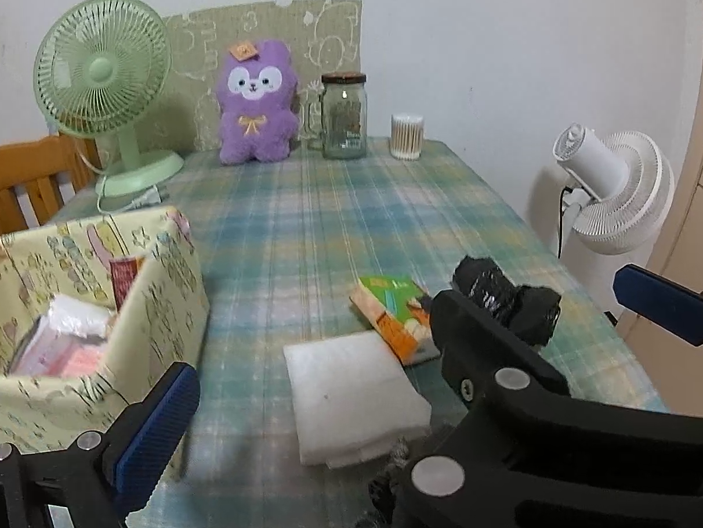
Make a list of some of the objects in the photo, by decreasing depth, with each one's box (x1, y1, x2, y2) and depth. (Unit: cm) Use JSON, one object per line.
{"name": "cotton swab container", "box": [390, 115, 424, 160], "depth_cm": 56.5}
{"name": "white fan", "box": [553, 124, 675, 255], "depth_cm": 53.6}
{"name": "glass mason jar", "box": [320, 72, 367, 160], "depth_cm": 52.4}
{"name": "purple plush toy", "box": [216, 40, 299, 165], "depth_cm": 52.2}
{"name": "white plastic package", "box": [9, 294, 115, 377], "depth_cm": 22.0}
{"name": "white folded cloth", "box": [284, 331, 431, 468], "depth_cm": 19.5}
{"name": "red packet", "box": [110, 256, 144, 311], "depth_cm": 18.9}

